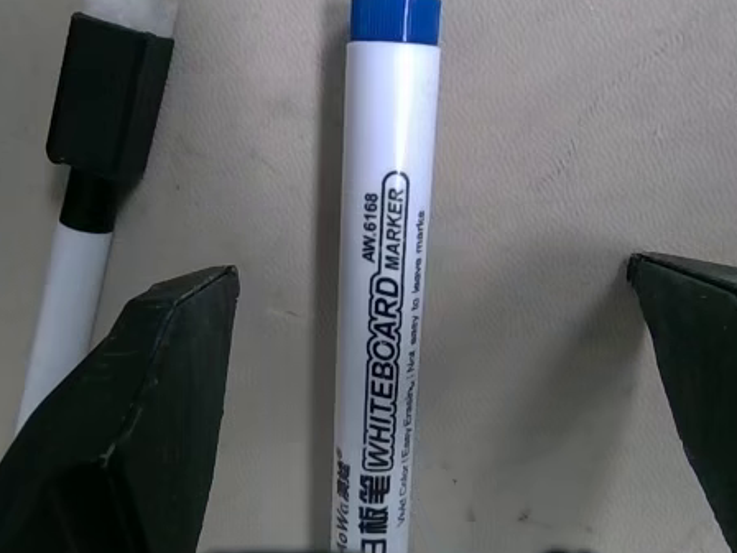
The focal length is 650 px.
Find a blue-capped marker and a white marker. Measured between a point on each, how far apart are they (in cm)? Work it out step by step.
Blue-capped marker: at (375, 305), depth ~ 9.8 cm
White marker: at (88, 221), depth ~ 10.7 cm
Gap in the image plane ~ 4.9 cm
Depth gap = 10.7 - 9.8 = 0.9 cm
Distance = sqrt(gap in the image plane**2 + depth gap**2) = sqrt(4.9**2 + 0.9**2) = 5.0 cm
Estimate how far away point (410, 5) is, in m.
0.089
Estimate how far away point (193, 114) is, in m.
0.109
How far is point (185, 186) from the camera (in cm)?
11.2
